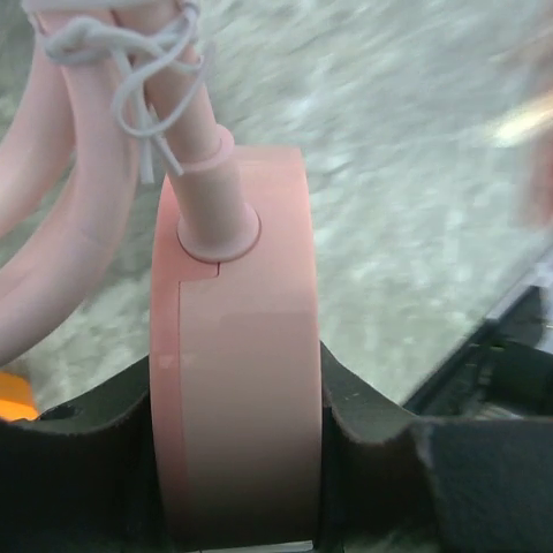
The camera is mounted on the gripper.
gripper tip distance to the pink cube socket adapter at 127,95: 99 millimeters
